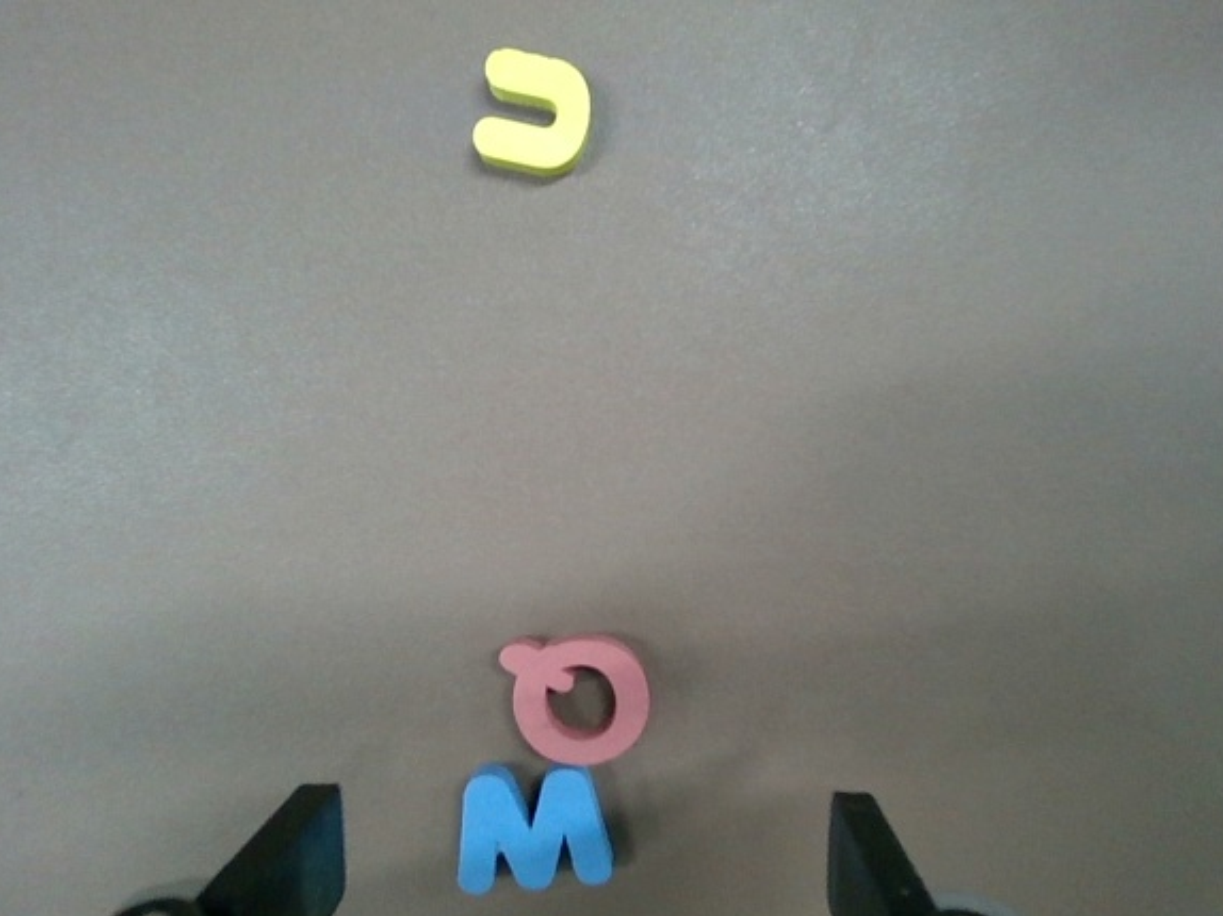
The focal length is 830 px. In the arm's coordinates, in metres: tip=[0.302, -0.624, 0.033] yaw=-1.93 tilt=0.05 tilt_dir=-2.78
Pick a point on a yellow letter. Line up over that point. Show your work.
Yellow letter: at (572, 116)
Going straight down, the gripper lands at: (592, 756)
Offset right in the image ≈ -0.001 m
Offset up in the image ≈ 0.147 m
Image right, in the arm's axes = (cos(yaw), sin(yaw)) = (cos(-1.93), sin(-1.93)) = (-0.352, -0.936)
Image up, in the arm's axes = (-sin(yaw), cos(yaw)) = (0.936, -0.352)
Move = offset right × image right + offset up × image up = -0.001 × (-0.352, -0.936) + 0.147 × (0.936, -0.352) = (0.138, -0.051) m
Goal = tip + move = (0.302, -0.624) + (0.138, -0.051) = (0.440, -0.675) m
Length of the move = √(0.138² + (-0.051)²) = 0.147 m
Lined up to begin with (within 0.02 m)? 0.147 ≥ 0.02, so no
